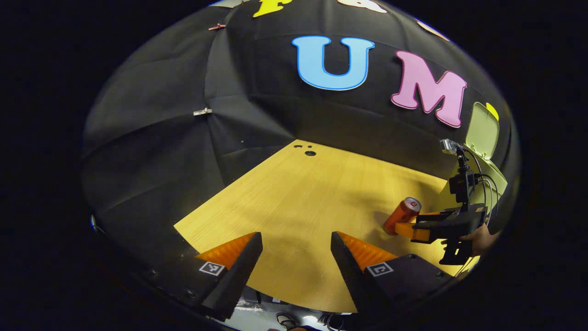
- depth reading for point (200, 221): 12 inches
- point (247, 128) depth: 30 inches
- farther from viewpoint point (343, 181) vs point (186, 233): point (343, 181)
